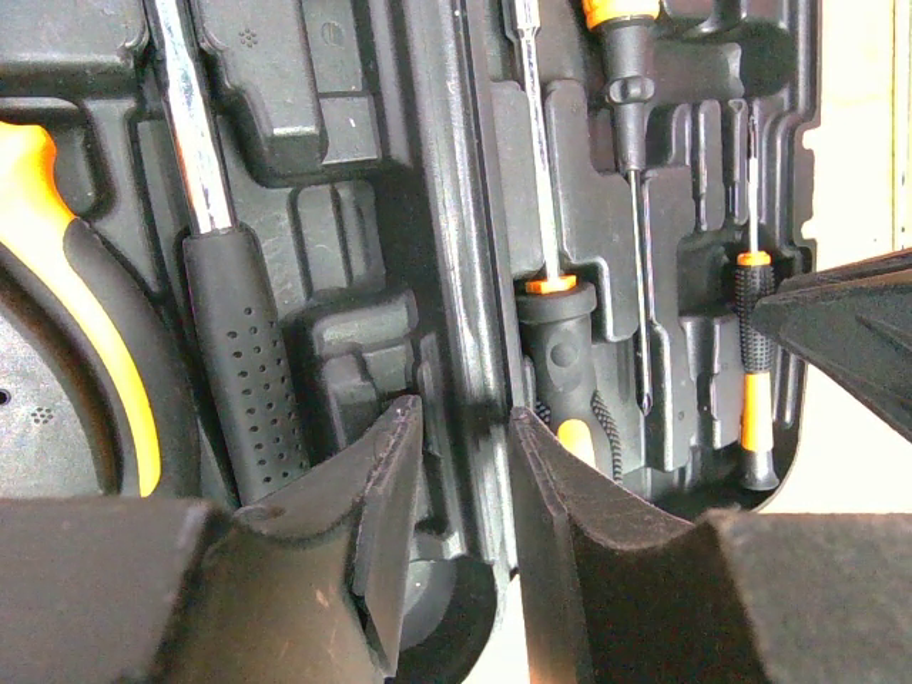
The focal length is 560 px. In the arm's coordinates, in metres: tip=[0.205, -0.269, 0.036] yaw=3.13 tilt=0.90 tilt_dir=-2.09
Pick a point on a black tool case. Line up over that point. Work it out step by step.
Black tool case: pixel (375, 114)
Spot straight below the gripper: (461, 416)
Offset right in the picture ≈ -0.025 m
Offset up in the picture ≈ 0.075 m
Picture right, in the arm's axes = (cos(yaw), sin(yaw)) = (cos(3.13), sin(3.13)) = (-1.000, 0.012)
Picture up, in the arm's axes = (-sin(yaw), cos(yaw)) = (-0.012, -1.000)
Move = offset right × picture right + offset up × picture up = -0.025 × (-1.000, 0.012) + 0.075 × (-0.012, -1.000) = (0.024, -0.075) m
Goal = tip + move = (0.205, -0.269) + (0.024, -0.075) = (0.229, -0.344) m
Length of the move = √(0.024² + (-0.075)²) = 0.079 m
Lined up already (within 0.02 m)? 0.079 ≥ 0.02, so no
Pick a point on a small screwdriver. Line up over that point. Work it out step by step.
Small screwdriver: pixel (755, 281)
Spot straight below the gripper: (461, 416)
Offset right in the picture ≈ 0.125 m
Offset up in the picture ≈ 0.038 m
Picture right, in the arm's axes = (cos(yaw), sin(yaw)) = (cos(3.13), sin(3.13)) = (-1.000, 0.012)
Picture up, in the arm's axes = (-sin(yaw), cos(yaw)) = (-0.012, -1.000)
Move = offset right × picture right + offset up × picture up = 0.125 × (-1.000, 0.012) + 0.038 × (-0.012, -1.000) = (-0.125, -0.036) m
Goal = tip + move = (0.205, -0.269) + (-0.125, -0.036) = (0.080, -0.305) m
Length of the move = √((-0.125)² + (-0.036)²) = 0.130 m
Lined up already (within 0.02 m)? 0.130 ≥ 0.02, so no
